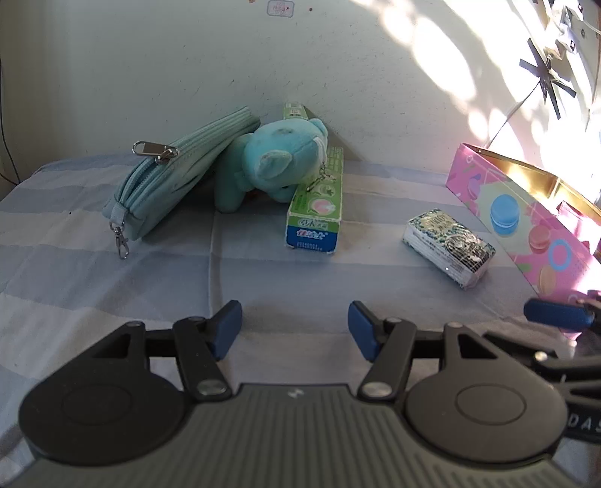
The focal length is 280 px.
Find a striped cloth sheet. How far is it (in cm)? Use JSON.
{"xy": [67, 290], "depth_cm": 15.8}
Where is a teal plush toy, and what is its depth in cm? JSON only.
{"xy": [270, 160], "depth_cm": 19.2}
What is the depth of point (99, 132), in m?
0.34
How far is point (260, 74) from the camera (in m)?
0.33
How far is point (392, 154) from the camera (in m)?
0.42
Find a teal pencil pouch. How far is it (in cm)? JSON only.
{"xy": [169, 170], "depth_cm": 16.2}
